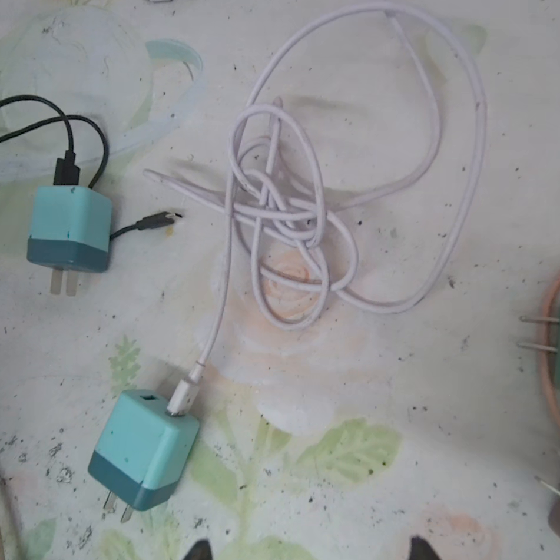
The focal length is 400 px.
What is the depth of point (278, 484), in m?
0.205
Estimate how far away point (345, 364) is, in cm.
20.8
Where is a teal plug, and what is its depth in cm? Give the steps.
Pixel: (141, 450)
Edge pixels: (99, 438), (179, 476)
Size in pixels = √((179 - 99)² + (476 - 438)²) = 89 px
Actual size ≈ 4.4 cm
Distance from the camera = focal length · actual size / size in pixels = 400 · 4.4 / 89 = 19.8 cm
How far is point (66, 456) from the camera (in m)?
0.238
